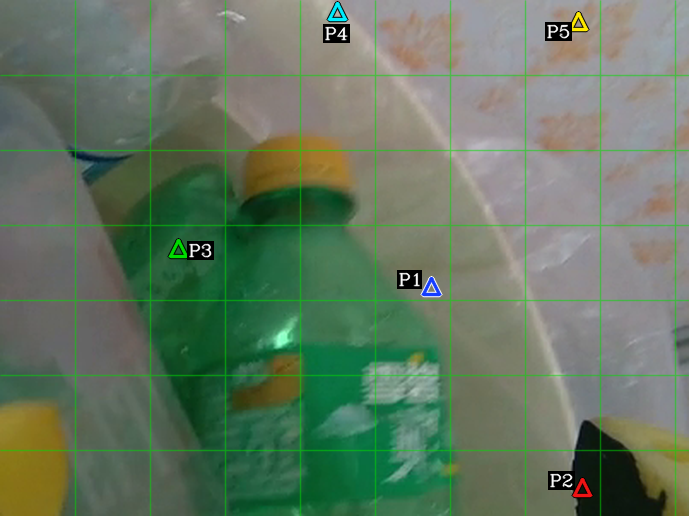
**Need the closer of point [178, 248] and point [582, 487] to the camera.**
point [582, 487]

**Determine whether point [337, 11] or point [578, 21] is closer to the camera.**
point [337, 11]

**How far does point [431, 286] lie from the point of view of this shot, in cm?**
20.9

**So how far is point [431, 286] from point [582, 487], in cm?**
11.7

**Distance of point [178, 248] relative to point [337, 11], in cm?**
8.3

